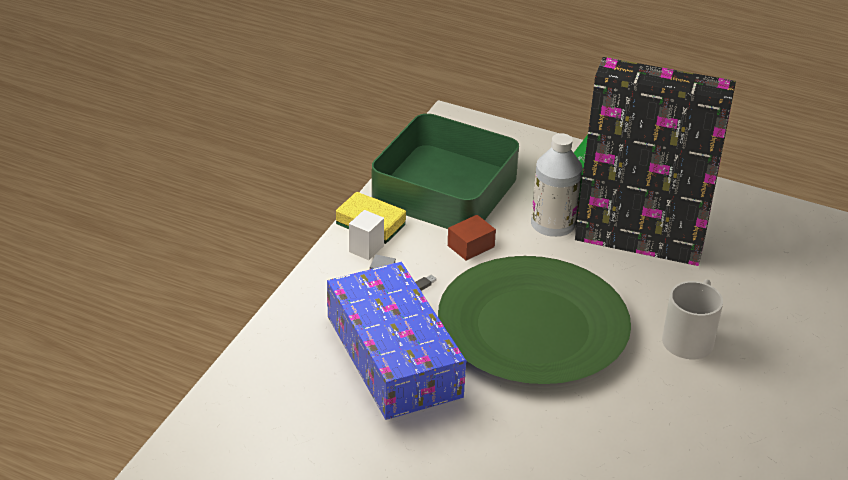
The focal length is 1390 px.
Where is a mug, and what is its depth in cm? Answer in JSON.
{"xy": [692, 319], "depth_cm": 185.6}
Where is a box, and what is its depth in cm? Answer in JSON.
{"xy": [395, 340], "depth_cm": 181.1}
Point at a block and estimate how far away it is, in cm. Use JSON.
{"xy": [366, 235], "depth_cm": 202.0}
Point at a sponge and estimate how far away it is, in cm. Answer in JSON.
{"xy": [375, 207], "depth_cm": 210.2}
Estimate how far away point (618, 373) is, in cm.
187.3
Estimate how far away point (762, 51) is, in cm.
402.7
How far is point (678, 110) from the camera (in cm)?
191.2
